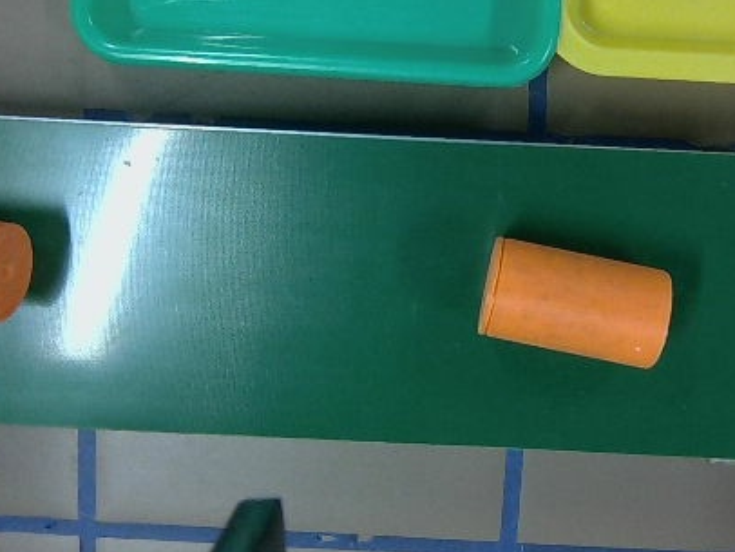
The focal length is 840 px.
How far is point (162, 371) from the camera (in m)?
0.41
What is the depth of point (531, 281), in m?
0.38
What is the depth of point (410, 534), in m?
0.49
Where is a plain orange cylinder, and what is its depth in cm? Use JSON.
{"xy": [551, 299], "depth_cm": 37.9}
